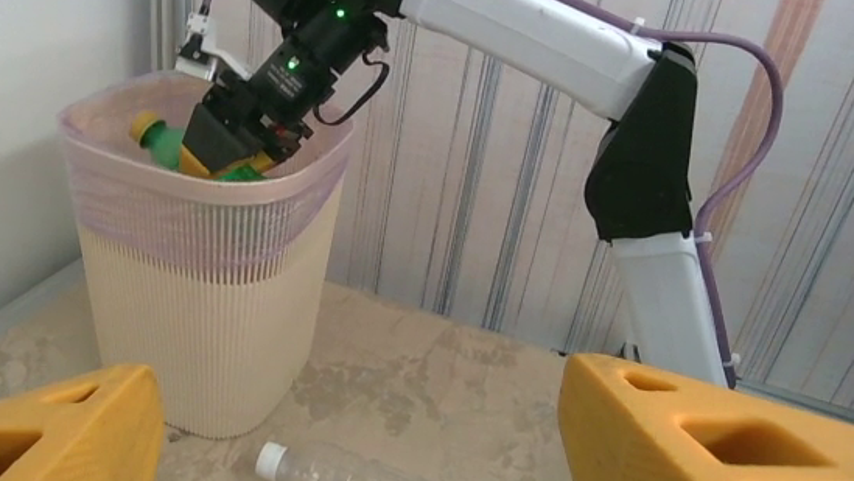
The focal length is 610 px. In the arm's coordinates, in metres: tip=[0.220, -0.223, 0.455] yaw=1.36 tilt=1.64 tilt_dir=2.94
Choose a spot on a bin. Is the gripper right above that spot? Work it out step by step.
Bin: pixel (206, 271)
Spot straight below the gripper: below the picture
Gap right in the picture ~ -0.105 m
Gap up in the picture ~ 0.352 m
Picture right, in the arm's axes = (cos(yaw), sin(yaw)) = (cos(1.36), sin(1.36)) = (0.209, 0.978)
Picture up, in the arm's axes = (-sin(yaw), cos(yaw)) = (-0.978, 0.209)
Move = gap right * picture right + gap up * picture up = -0.105 * (0.209, 0.978) + 0.352 * (-0.978, 0.209) = (-0.366, -0.029) m
Target = tip + move = (0.220, -0.223) + (-0.366, -0.029) = (-0.146, -0.252) m
Length of the move = sqrt((-0.366)**2 + (-0.029)**2) = 0.367 m
Lined up (within 0.02 m)? 0.367 >= 0.02, so no
